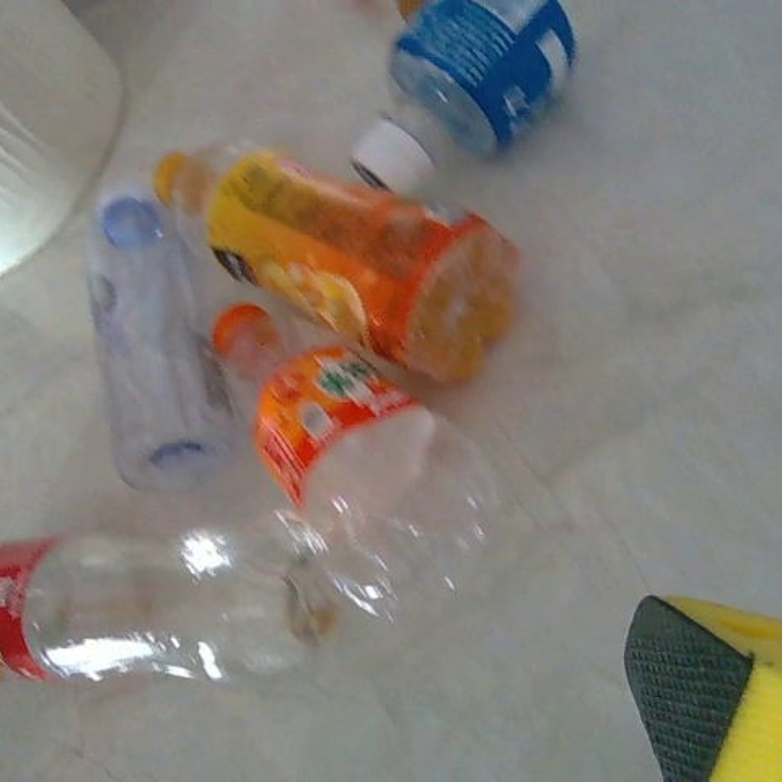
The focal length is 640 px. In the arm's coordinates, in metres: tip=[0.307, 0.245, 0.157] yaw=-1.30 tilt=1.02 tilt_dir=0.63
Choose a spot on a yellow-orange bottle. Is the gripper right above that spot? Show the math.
Yellow-orange bottle: at (411, 277)
Where the gripper would land: (535, 674)
Error right in the image ≈ -0.006 m
Error up in the image ≈ 0.117 m
Image right, in the arm's axes = (cos(yaw), sin(yaw)) = (cos(-1.30), sin(-1.30)) = (0.267, -0.964)
Image up, in the arm's axes = (-sin(yaw), cos(yaw)) = (0.964, 0.267)
Move = error right * image right + error up * image up = -0.006 * (0.267, -0.964) + 0.117 * (0.964, 0.267) = (0.111, 0.037) m
Target = tip + move = (0.307, 0.245) + (0.111, 0.037) = (0.418, 0.282) m
Distance to move = sqrt(0.111^2 + 0.037^2) = 0.117 m
Lined up (within 0.02 m)? 0.117 >= 0.02, so no
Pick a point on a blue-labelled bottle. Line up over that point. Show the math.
Blue-labelled bottle: at (479, 65)
Where the gripper would land: (535, 674)
Error right in the image ≈ 0.028 m, after correcting for the viewing angle (in raw pixels, the point is left of the landing spot)
Error up in the image ≈ 0.206 m
Image right, in the arm's axes = (cos(yaw), sin(yaw)) = (cos(-1.30), sin(-1.30)) = (0.267, -0.964)
Image up, in the arm's axes = (-sin(yaw), cos(yaw)) = (0.964, 0.267)
Move = error right * image right + error up * image up = 0.028 * (0.267, -0.964) + 0.206 * (0.964, 0.267) = (0.206, 0.028) m
Target = tip + move = (0.307, 0.245) + (0.206, 0.028) = (0.513, 0.273) m
Distance to move = sqrt(0.206^2 + 0.028^2) = 0.208 m
Lined up already (within 0.02 m)? 0.208 >= 0.02, so no
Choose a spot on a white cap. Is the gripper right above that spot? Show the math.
White cap: at (390, 158)
Where the gripper would land: (535, 674)
Error right in the image ≈ -0.015 m
Error up in the image ≈ 0.192 m
Image right, in the arm's axes = (cos(yaw), sin(yaw)) = (cos(-1.30), sin(-1.30)) = (0.267, -0.964)
Image up, in the arm's axes = (-sin(yaw), cos(yaw)) = (0.964, 0.267)
Move = error right * image right + error up * image up = -0.015 * (0.267, -0.964) + 0.192 * (0.964, 0.267) = (0.181, 0.066) m
Target = tip + move = (0.307, 0.245) + (0.181, 0.066) = (0.488, 0.311) m
Distance to move = sqrt(0.181^2 + 0.066^2) = 0.193 m
Lined up (within 0.02 m)? 0.193 >= 0.02, so no
